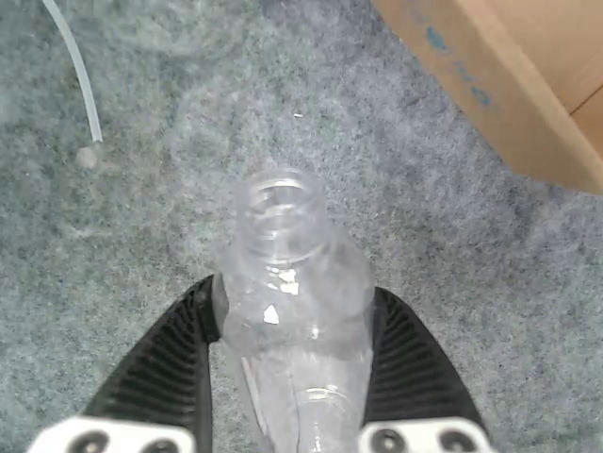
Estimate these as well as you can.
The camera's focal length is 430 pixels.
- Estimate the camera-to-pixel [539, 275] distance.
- Pixel [539, 275] sits 7.2 in from the camera.
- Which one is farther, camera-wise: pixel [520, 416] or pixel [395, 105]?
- Between pixel [520, 416] and pixel [395, 105], the one lying at greater depth is pixel [520, 416].
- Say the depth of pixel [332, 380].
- From where the picture was taken, pixel [332, 380] is about 4.8 in away.
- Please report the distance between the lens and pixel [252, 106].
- Pixel [252, 106] lies at roughly 6.4 in from the camera.
